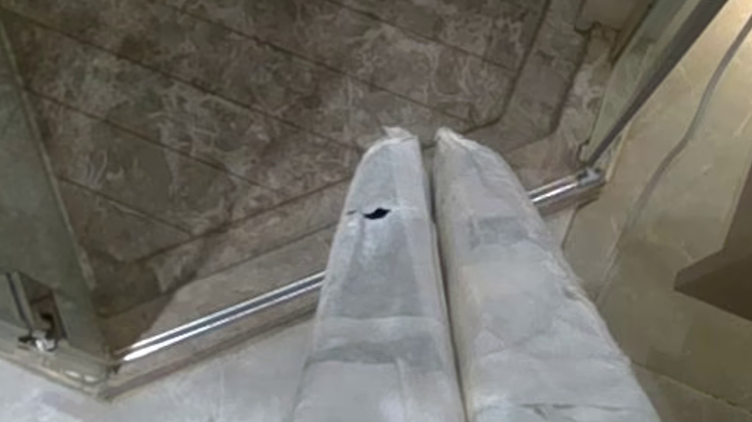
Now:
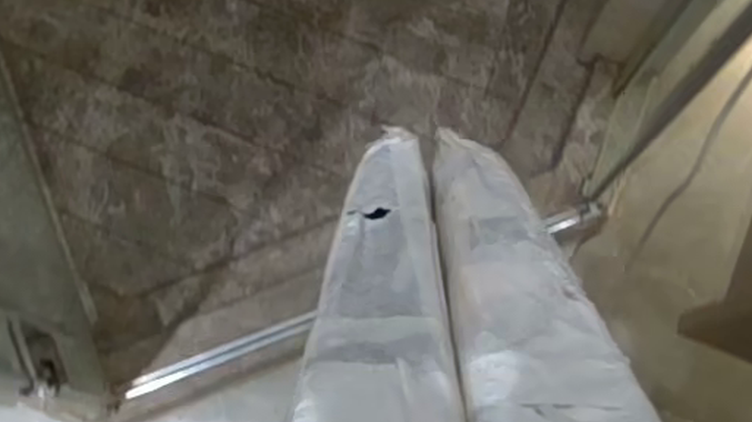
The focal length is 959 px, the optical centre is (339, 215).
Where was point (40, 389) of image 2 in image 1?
[39, 353]
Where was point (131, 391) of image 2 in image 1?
[130, 355]
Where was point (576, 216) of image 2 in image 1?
[574, 180]
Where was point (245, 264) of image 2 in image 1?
[243, 229]
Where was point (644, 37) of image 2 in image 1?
[641, 1]
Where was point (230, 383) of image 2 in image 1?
[229, 347]
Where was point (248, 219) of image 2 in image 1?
[246, 185]
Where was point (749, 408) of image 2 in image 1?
[747, 372]
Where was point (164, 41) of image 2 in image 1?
[163, 10]
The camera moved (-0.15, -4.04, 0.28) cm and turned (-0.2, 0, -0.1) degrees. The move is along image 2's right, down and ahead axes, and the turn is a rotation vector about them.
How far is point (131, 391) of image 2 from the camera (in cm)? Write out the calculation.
Match in image 1: (130, 355)
Lens distortion: small
Without the rotation = (130, 355) rotated by (0.2, 0, 0.1) degrees = (130, 351)
Shift in y = 351 − 391 = -40 px
Pixels from centre = 351 − 215 = 136 px
Depth = (focal length × move down − pixels from centre × move ahead) ÷ shift = (959 × (-4.04) − 136 × 0.28) ÷ (-40) = (-3874.36 − 38.08) ÷ (-40) = -3912.44 ÷ (-40) = 97.8 cm
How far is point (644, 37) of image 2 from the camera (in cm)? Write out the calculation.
Match in image 1: (641, 1)
Lens distortion: small
Without the rotation = (641, 1) rotated by (0.2, 0, 0.1) degrees = (642, -2)
Shift in y = -2 − 37 = -39 px
Pixels from centre = -2 − 215 = -217 px
Depth = (focal length × move down − pixels from centre × move ahead) ÷ shift = (959 × (-4.04) − (-217) × 0.28) ÷ (-39) = (-3874.36 − (-60.76)) ÷ (-39) = -3813.6 ÷ (-39) = 97.8 cm
